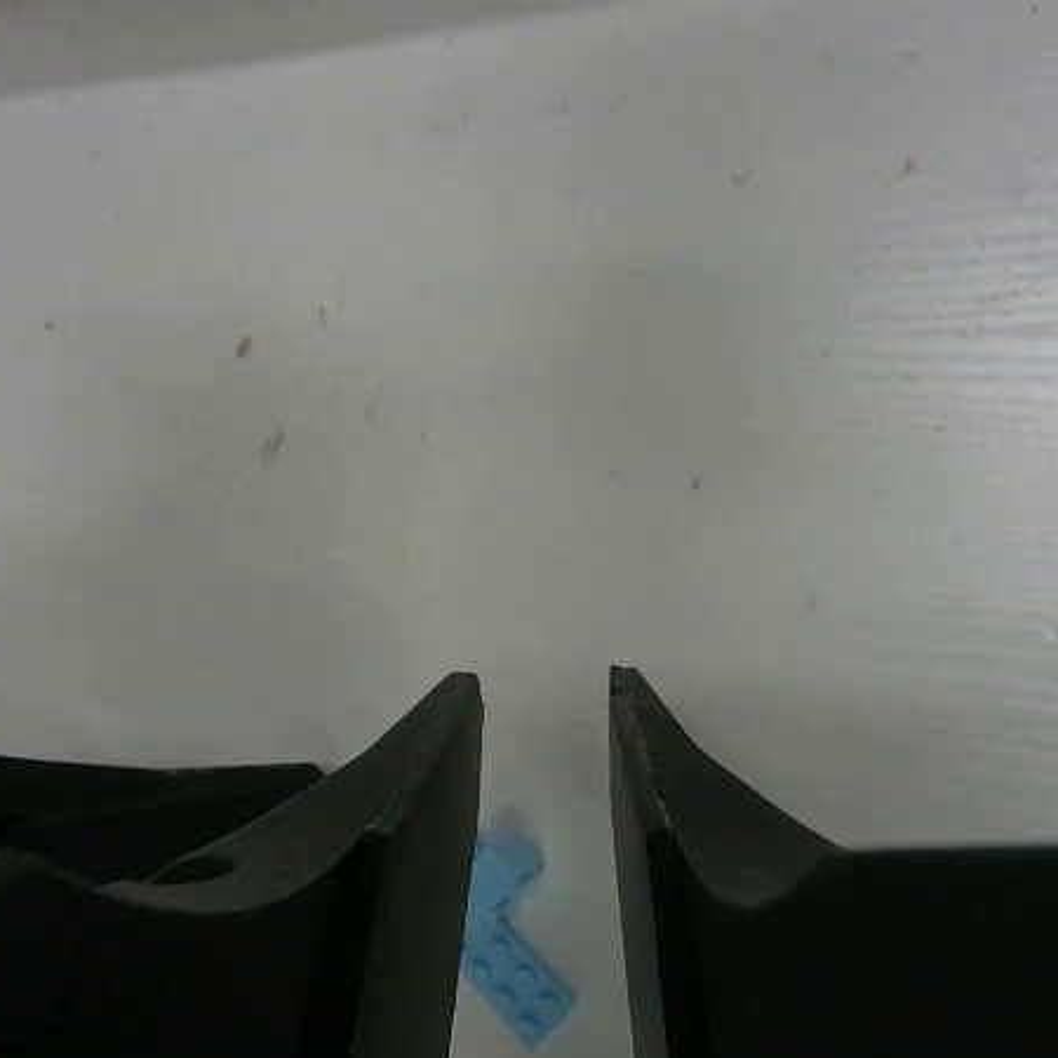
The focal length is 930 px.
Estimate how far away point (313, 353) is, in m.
0.229
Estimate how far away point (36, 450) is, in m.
0.263
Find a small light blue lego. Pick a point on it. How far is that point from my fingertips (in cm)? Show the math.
Where the fingertips would meet: pixel (543, 691), depth: about 14.9 cm
Small light blue lego: pixel (506, 969), depth: about 20.7 cm
Ahead = object depth - fingertip depth = 20.7 - 14.9 = 5.8 cm
Right of the fingertips: about -1.0 cm
Down from the fingertips: about 7.0 cm
Straight-line distance = sqrt(ahead^2 + right^2 + down^2) = sqrt(5.8^2 + (-1.0)^2 + 7.0^2) = 9.1 cm
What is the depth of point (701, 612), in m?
0.194
